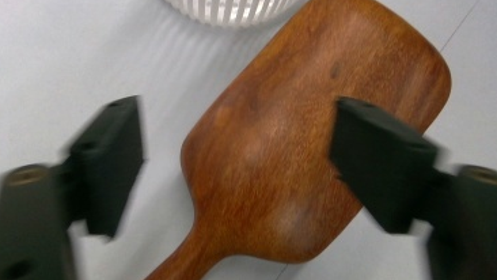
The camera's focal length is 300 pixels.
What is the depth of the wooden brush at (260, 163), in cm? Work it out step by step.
True span ≈ 8.1 cm
Edge pixels: (202, 115), (341, 230)
Apparent span = sqrt((341 - 202)^2 + (230 - 115)^2) = 180 px
Depth = focal length * true span / apparent span = 300 * 8.1 / 180 = 13.5 cm
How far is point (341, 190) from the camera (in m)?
0.126
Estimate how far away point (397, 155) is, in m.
0.075
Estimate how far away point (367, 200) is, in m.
0.086
